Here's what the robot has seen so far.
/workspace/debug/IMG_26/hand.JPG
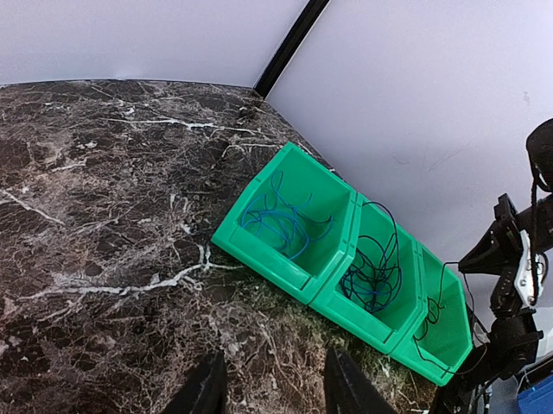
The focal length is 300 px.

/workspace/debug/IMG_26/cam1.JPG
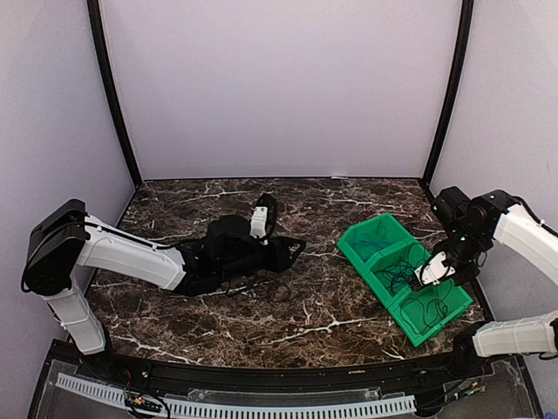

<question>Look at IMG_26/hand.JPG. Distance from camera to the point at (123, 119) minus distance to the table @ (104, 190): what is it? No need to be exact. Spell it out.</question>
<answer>Four inches.</answer>
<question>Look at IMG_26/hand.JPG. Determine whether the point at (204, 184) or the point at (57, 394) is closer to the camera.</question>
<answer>The point at (57, 394).</answer>
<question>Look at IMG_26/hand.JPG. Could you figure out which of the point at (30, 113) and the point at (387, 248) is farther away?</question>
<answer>The point at (387, 248).</answer>
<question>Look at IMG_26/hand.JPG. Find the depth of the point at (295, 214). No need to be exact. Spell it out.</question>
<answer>Seventeen inches.</answer>
